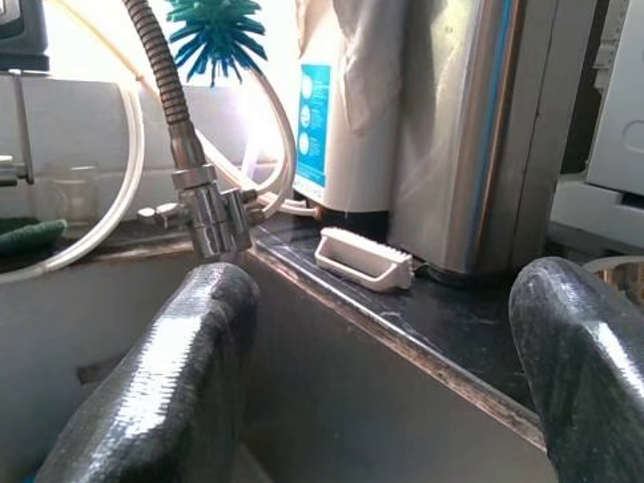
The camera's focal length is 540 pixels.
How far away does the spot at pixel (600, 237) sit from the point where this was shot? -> 534 mm.
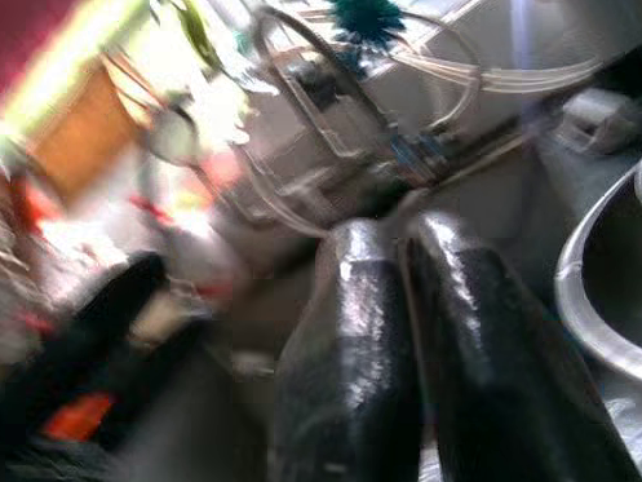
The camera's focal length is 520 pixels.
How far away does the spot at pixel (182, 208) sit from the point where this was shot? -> 726 mm.
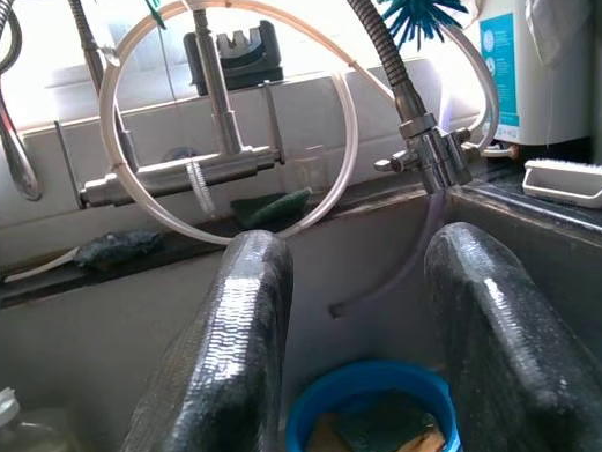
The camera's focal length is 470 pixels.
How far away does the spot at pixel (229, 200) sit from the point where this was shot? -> 454 mm.
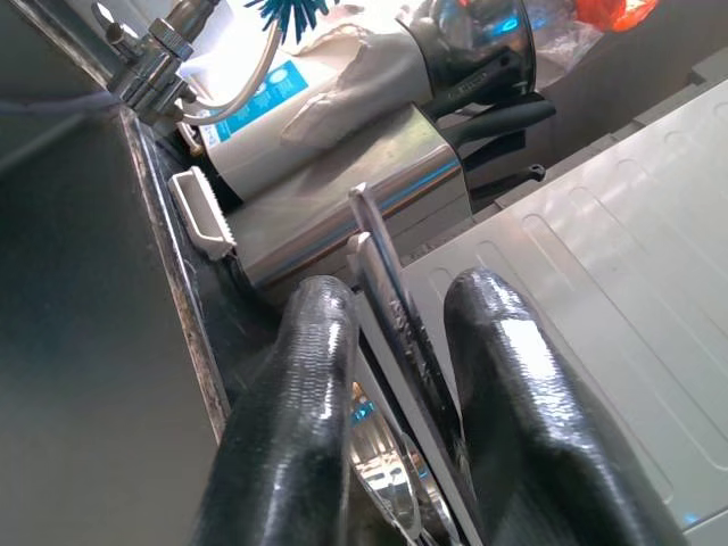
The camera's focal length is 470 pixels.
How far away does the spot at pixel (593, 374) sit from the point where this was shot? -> 586 mm.
